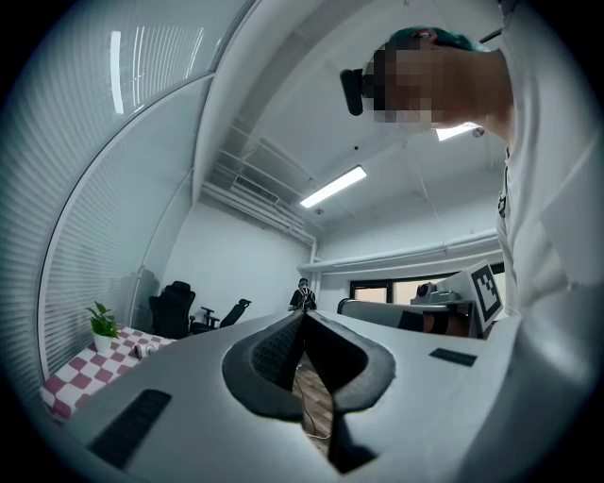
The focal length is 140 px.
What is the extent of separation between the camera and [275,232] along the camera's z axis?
143.61 inches

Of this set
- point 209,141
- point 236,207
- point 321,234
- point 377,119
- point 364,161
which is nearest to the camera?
point 209,141

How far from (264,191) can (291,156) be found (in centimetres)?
82.9

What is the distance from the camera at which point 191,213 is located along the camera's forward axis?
2.328 meters

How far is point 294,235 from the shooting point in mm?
3732

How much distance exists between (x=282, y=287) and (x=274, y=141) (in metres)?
3.200

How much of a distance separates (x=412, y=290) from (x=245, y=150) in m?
4.145

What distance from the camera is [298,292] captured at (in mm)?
2811

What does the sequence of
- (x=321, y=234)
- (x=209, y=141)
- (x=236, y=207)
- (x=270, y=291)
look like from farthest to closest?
(x=321, y=234) > (x=270, y=291) > (x=236, y=207) > (x=209, y=141)

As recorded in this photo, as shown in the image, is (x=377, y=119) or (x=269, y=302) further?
(x=269, y=302)

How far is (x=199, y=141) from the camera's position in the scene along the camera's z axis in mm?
1089

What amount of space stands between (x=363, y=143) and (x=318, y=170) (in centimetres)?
97.1

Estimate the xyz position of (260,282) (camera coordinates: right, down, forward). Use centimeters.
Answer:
(-99.9, 94.2, 311.0)

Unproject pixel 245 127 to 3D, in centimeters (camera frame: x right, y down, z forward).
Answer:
(-99.0, -192.5, 191.8)

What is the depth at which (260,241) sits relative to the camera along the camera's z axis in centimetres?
331.4

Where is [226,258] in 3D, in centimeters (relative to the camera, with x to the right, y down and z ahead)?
(-160.5, 34.2, 271.9)

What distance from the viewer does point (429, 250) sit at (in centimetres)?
170.1

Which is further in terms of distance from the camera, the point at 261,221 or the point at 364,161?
the point at 261,221

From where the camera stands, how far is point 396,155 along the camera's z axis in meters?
1.963

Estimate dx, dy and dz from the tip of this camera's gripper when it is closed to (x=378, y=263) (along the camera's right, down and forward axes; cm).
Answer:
(130.4, 33.8, 221.7)

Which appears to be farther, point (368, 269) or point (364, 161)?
point (368, 269)

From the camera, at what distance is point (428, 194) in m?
2.299

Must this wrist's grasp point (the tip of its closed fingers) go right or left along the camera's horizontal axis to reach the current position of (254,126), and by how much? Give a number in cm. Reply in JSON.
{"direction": "left", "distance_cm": 79.7}

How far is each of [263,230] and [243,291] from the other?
59.18 inches

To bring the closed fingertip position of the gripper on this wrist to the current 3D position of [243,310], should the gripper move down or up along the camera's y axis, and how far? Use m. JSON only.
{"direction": "down", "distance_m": 1.129}

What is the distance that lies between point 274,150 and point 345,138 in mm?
1266

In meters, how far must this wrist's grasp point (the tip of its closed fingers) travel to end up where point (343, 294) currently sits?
3.511
